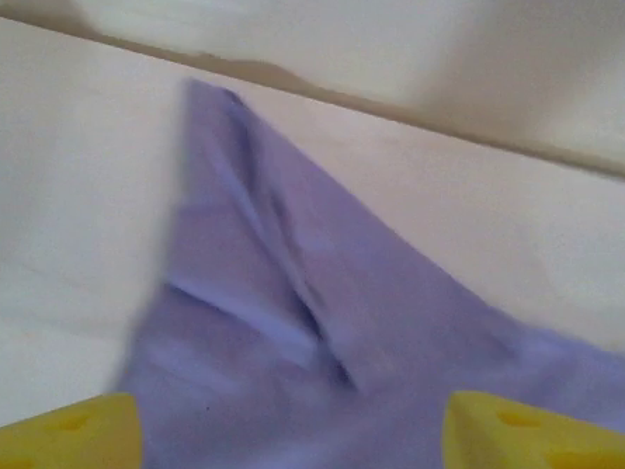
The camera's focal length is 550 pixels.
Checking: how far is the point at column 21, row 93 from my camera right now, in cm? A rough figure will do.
25 cm.

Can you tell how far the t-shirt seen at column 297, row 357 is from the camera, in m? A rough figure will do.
0.26 m.

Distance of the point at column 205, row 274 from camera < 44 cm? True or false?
True.

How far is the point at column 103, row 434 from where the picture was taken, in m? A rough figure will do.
0.08 m.

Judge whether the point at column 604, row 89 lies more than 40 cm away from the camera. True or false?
False.

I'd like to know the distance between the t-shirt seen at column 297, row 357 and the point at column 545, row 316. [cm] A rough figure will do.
15 cm.

